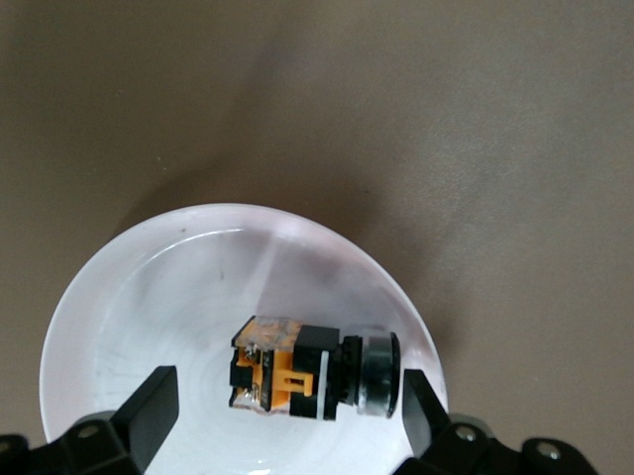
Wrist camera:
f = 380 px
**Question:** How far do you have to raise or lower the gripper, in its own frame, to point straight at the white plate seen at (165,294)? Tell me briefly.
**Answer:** The gripper should go 0.030 m up.

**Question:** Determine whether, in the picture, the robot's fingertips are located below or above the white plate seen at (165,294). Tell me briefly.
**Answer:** The robot's fingertips appear below the white plate seen at (165,294) in the picture.

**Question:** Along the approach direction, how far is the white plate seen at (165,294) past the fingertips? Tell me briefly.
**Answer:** The white plate: 0.028 m.

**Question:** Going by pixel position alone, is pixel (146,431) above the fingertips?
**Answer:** No.

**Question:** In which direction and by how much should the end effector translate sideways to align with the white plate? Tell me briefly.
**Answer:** Probably 0.064 m left.

